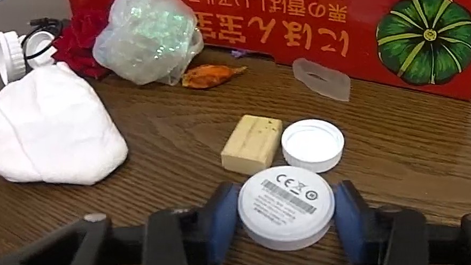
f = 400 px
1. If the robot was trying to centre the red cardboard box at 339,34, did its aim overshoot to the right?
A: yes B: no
B
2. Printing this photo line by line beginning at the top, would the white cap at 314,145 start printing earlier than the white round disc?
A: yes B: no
A
